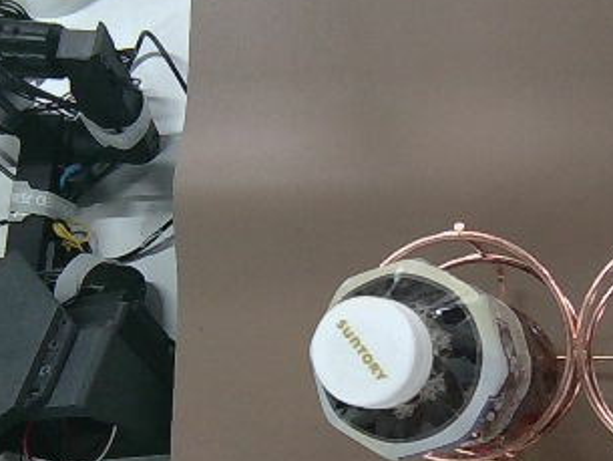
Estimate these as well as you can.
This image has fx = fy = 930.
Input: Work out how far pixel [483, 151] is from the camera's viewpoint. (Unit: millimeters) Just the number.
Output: 481
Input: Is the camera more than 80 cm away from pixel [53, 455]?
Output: nope
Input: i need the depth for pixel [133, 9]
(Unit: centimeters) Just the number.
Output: 67.1
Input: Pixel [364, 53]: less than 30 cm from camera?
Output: nope
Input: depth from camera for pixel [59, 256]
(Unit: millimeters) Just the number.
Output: 627
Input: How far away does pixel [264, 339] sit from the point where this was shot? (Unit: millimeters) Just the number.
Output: 496
